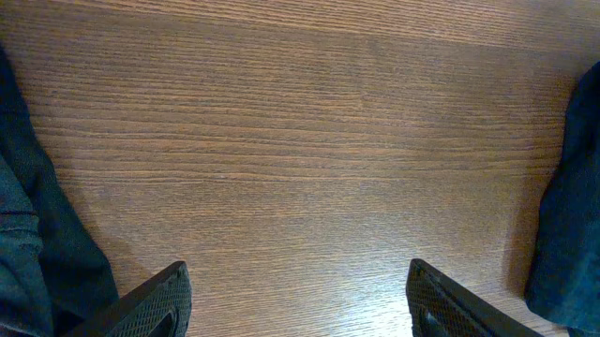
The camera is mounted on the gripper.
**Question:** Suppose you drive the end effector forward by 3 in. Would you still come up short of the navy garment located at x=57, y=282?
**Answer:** Nope

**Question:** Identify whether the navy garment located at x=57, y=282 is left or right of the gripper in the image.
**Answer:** Left

